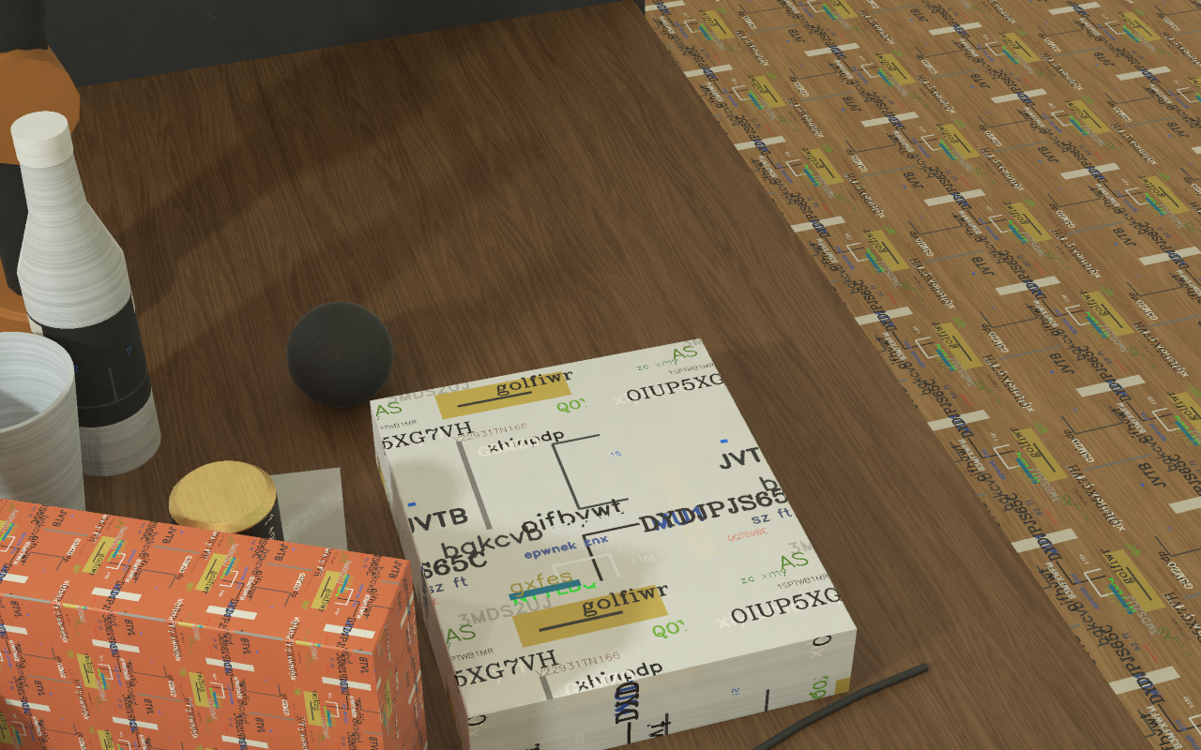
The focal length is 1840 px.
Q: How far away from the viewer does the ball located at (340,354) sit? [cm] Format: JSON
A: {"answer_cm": 112.3}
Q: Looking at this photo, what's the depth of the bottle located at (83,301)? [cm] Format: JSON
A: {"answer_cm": 103.6}
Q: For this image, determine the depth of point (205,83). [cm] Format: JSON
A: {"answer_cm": 146.8}
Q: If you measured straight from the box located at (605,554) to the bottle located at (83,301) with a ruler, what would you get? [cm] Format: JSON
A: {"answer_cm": 32.6}
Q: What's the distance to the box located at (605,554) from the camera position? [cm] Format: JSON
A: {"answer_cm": 99.8}
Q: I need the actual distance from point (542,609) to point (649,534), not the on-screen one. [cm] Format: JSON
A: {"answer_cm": 8.0}
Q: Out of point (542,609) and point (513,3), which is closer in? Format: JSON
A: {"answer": "point (542,609)"}
